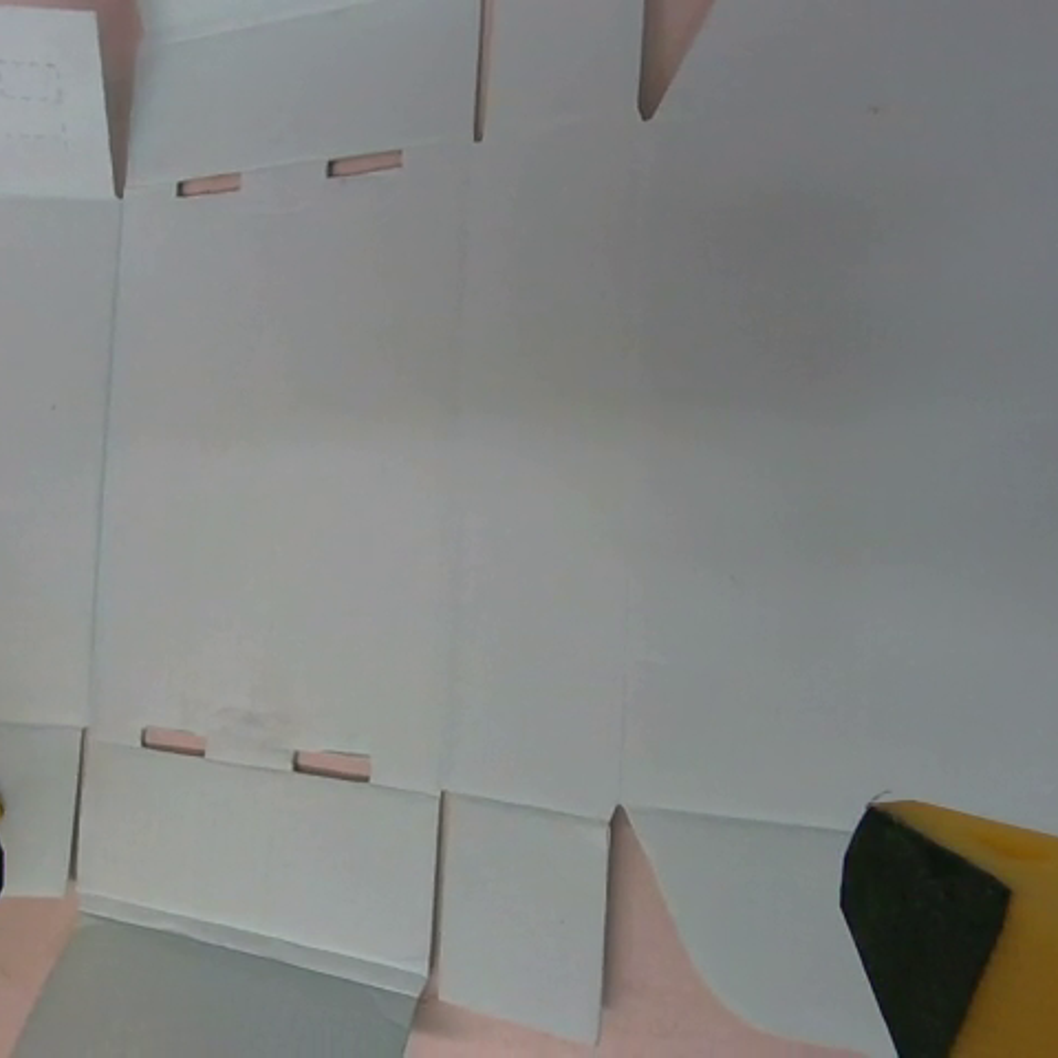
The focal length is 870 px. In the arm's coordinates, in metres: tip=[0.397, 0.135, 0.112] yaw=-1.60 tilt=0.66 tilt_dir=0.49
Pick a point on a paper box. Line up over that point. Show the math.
Paper box: at (483, 435)
Spot straight below the gripper: (581, 728)
Offset right in the picture ≈ -0.021 m
Offset up in the picture ≈ 0.064 m
Picture right, in the arm's axes = (cos(yaw), sin(yaw)) = (cos(-1.60), sin(-1.60)) = (-0.029, -1.000)
Picture up, in the arm's axes = (-sin(yaw), cos(yaw)) = (1.000, -0.029)
Move = offset right × picture right + offset up × picture up = -0.021 × (-0.029, -1.000) + 0.064 × (1.000, -0.029) = (0.065, 0.019) m
Goal = tip + move = (0.397, 0.135) + (0.065, 0.019) = (0.462, 0.154) m
Length of the move = √(0.065² + 0.019²) = 0.068 m
Lined up to begin with (within 0.02 m)? 0.068 ≥ 0.02, so no
